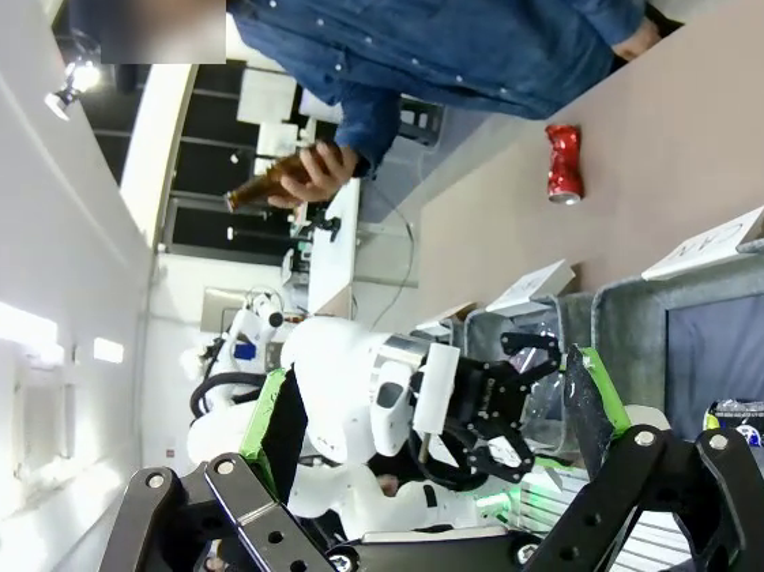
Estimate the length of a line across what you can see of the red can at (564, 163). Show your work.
True size ≈ 12.7 cm
Edges: (564, 125), (566, 203)
Size in the image = √((566 − 564)² + (203 − 125)²) = 78 px
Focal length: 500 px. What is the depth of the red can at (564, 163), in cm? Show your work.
Distance = focal length × true size / size in the image = 500 × 12.7 / 78 = 81.4 cm
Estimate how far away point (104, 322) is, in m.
3.719
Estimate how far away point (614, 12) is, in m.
0.683
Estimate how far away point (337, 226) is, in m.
2.415
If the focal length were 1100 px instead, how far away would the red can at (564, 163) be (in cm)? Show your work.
Distance = focal length × true size / size in the image = 1100 × 12.7 / 78 = 179.1 cm
